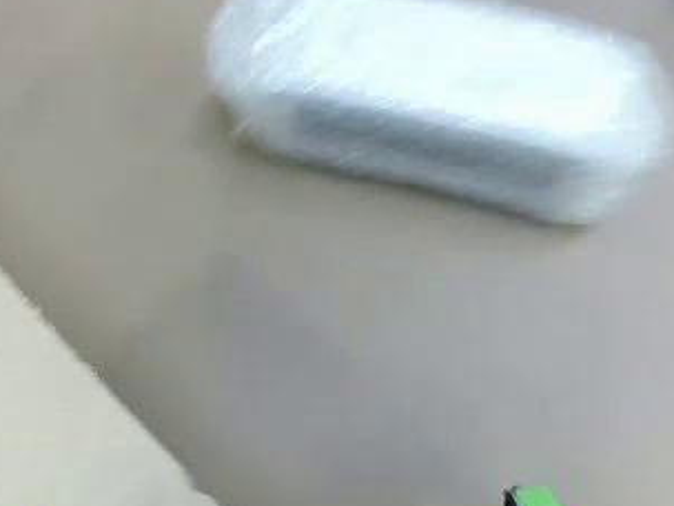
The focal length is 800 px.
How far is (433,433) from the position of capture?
33.5 cm

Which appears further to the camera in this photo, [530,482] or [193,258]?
[193,258]

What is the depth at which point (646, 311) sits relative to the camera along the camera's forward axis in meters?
0.34

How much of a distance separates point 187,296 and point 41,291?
7.1cm

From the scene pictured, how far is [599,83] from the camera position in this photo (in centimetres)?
28.7

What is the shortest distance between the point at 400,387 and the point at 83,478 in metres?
0.16

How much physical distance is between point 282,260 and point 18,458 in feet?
0.53

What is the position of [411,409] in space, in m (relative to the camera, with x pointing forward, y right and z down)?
(0.338, 0.032, 0.066)

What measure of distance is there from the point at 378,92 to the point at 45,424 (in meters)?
0.16

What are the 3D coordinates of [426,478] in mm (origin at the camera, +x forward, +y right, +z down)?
(331, 40, 95)

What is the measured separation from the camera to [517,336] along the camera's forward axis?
1.129 feet

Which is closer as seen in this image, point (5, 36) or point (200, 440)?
point (200, 440)

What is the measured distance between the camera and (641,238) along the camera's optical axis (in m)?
0.35

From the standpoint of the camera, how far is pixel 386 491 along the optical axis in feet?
1.08

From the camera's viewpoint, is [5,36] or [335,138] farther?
[5,36]

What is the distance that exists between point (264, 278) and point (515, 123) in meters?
0.13

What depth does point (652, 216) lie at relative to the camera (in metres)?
0.35

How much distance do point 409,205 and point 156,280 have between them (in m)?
0.12

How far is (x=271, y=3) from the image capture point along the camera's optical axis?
29.8 centimetres

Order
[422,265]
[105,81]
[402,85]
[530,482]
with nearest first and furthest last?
[402,85], [530,482], [422,265], [105,81]

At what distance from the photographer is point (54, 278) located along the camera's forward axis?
357 mm

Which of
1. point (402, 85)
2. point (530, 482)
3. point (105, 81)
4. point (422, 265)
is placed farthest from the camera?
point (105, 81)

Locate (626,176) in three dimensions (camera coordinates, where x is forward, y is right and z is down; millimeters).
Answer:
(307, 116, -31)
